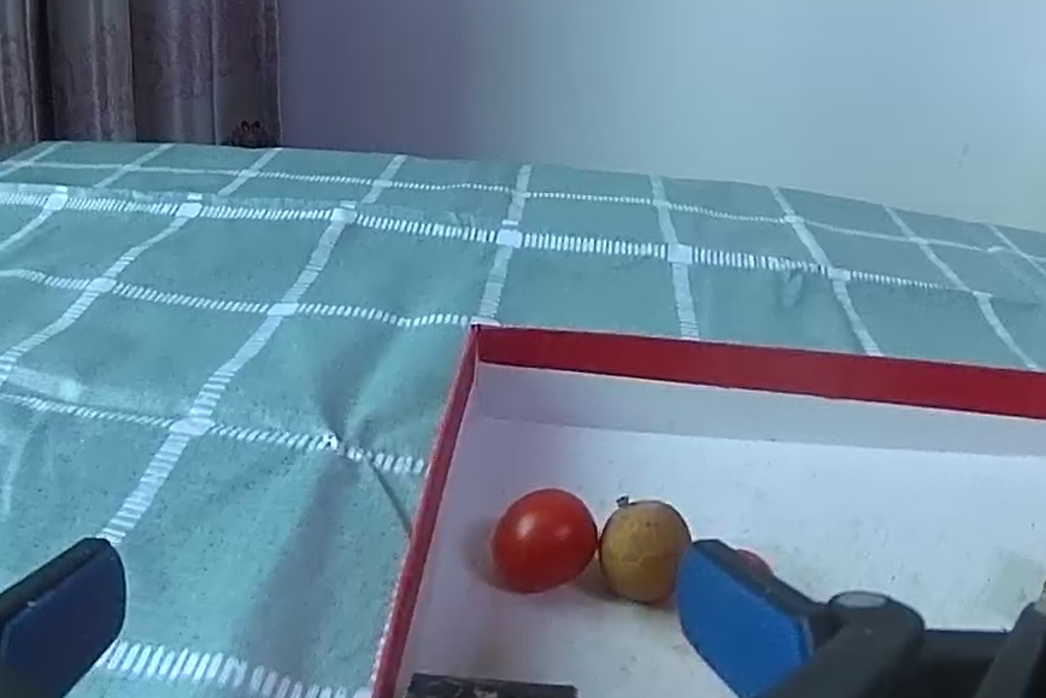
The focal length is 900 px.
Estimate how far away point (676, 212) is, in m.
0.547
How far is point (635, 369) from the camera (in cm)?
30.5
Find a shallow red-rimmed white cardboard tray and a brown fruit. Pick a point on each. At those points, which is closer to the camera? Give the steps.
Shallow red-rimmed white cardboard tray: pixel (934, 484), depth ≈ 27.6 cm
Brown fruit: pixel (646, 538), depth ≈ 22.2 cm
Depths: 22.2 < 27.6
Closer to the camera: brown fruit
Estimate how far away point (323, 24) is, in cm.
128.0
